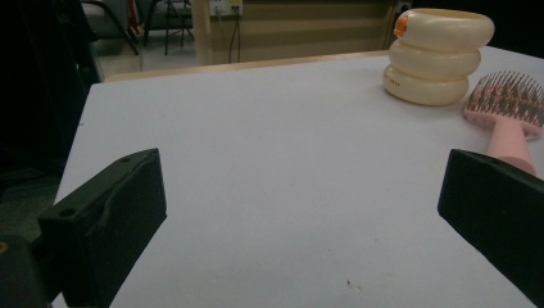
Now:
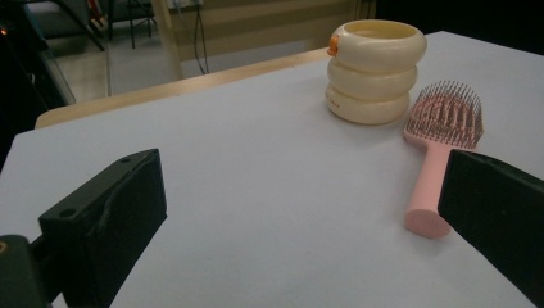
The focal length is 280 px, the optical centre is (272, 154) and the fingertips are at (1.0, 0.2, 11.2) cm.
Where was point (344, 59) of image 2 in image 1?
[411, 38]
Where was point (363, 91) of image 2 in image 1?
[427, 70]
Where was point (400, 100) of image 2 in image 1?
[462, 83]
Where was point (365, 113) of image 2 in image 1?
[426, 92]
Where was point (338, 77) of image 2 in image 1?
[401, 57]
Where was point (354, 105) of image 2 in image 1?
[416, 84]
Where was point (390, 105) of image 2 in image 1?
[451, 87]
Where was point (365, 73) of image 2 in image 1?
[430, 51]
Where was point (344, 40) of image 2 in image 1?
[413, 19]
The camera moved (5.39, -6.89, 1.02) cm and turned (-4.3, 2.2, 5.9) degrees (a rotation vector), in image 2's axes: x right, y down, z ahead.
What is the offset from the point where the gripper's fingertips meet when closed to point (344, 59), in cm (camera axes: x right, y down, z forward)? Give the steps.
In image 1: (411, 38)
Lens distortion: small
With the camera's turn undone = (411, 38) rotated by (4.3, -2.2, -5.9) degrees = (389, 1)
Parallax in y = 1 - 59 = -58 px
Pixels from centre = 1 - 154 = -153 px
Depth = (focal length * move down - pixels from centre * move ahead) / parallax = (280 * (-6.89) - (-153) * 1.02) / (-58) = (-1929.2 - (-156.06)) / (-58) = -1773.14 / (-58) = 30.6 cm
Right of the camera = (x - centre x) * depth / focal length = (344 - 272) * 30.6 / 280 = 7.9 cm
Down from the camera = (y - centre y) * depth / focal length = (59 - 154) * 30.6 / 280 = -10.4 cm
Offset = (right, down, depth) - fingertips = (7.9, -10.4, 30.6) - (1.0, 0.2, 11.2) = (6.9, -10.6, 19.4) cm
Would closing now pinch that exact spot? no
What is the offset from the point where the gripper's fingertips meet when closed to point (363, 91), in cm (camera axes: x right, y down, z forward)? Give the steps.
In image 1: (427, 70)
Lens distortion: small
With the camera's turn undone = (427, 70) rotated by (4.3, -2.2, -5.9) degrees = (407, 33)
Parallax in y = 33 - 91 = -58 px
Pixels from centre = 33 - 154 = -121 px
Depth = (focal length * move down - pixels from centre * move ahead) / parallax = (280 * (-6.89) - (-121) * 1.02) / (-58) = (-1929.2 - (-123.42)) / (-58) = -1805.78 / (-58) = 31.1 cm
Right of the camera ≈ 10.3 cm
Down from the camera ≈ -7.0 cm
Offset = (right, down, depth) - fingertips = (10.3, -7.0, 31.1) - (1.0, 0.2, 11.2) = (9.3, -7.2, 19.9) cm
Would closing now pinch that exact spot? no
